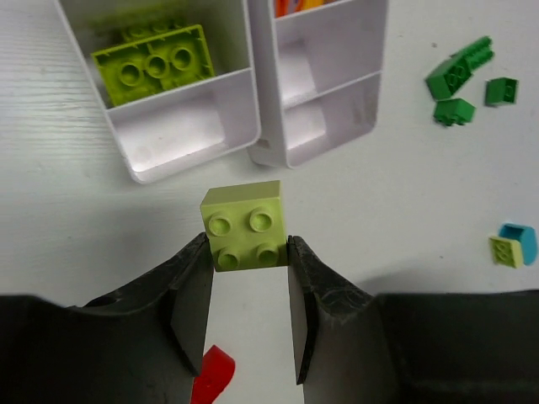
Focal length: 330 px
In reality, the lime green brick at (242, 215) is 3 centimeters wide.
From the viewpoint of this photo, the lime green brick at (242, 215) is 13 centimeters away.
